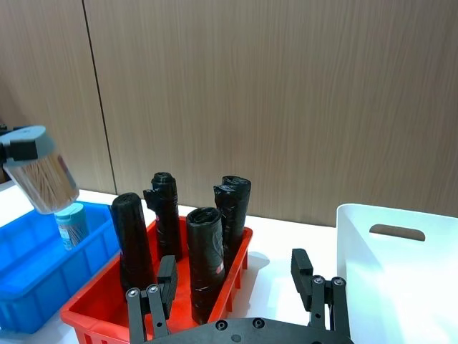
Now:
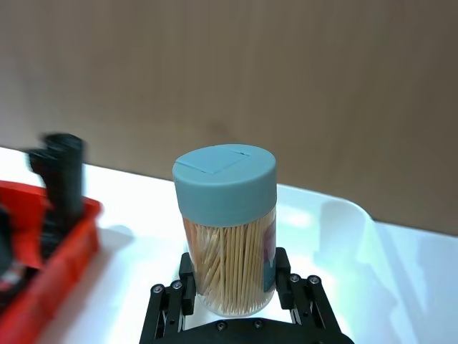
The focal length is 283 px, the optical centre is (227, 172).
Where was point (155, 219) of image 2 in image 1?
[281, 248]
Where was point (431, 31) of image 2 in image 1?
out of view
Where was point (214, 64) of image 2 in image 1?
[322, 124]
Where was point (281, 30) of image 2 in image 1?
[375, 95]
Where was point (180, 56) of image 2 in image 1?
[296, 122]
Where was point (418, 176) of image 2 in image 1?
out of view
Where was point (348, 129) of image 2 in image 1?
[441, 164]
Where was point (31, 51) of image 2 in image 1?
[186, 129]
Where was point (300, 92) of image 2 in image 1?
[394, 138]
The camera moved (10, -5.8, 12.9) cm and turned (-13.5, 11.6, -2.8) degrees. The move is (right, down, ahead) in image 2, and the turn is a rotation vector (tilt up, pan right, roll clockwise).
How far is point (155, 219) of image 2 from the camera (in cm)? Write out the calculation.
In image 1: (281, 248)
Lens distortion: small
Without the rotation = (281, 248) rotated by (13.5, -11.6, 2.8) degrees = (220, 180)
Shift in x = 220 - 155 = 65 px
Pixels from centre = 220 - 227 = -7 px
Depth = (focal length * move right - pixels from centre * move ahead) / shift = (283 * 10 - (-7) * 12.9) / 65 = (2830 - (-90.3)) / 65 = 2920.3 / 65 = 44.9 cm
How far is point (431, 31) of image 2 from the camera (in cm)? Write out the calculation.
In image 1: out of view, so can't triangulate
Depth ≈ 34.5 cm
